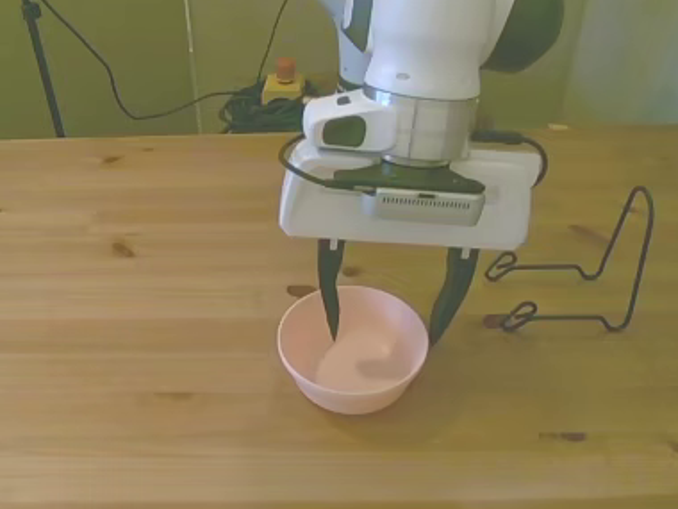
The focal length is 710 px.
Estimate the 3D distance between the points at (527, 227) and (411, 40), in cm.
18.3
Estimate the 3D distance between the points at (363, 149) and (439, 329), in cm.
18.3
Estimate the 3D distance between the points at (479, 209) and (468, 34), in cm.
14.2
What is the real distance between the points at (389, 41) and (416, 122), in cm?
6.0
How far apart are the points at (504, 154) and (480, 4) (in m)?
0.127
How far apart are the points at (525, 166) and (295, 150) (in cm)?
17.7
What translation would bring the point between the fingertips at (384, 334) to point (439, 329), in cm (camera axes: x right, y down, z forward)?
4.4, -0.8, -1.5
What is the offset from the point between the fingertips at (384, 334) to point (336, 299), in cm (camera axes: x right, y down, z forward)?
-4.4, -3.5, -2.4
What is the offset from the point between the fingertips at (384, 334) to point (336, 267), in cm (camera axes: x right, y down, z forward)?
-4.5, -6.3, -3.4
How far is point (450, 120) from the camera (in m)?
0.503
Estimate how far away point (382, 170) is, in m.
0.537
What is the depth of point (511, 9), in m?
0.557
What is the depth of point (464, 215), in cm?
55.2
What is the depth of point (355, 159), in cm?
52.7
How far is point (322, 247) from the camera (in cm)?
57.1
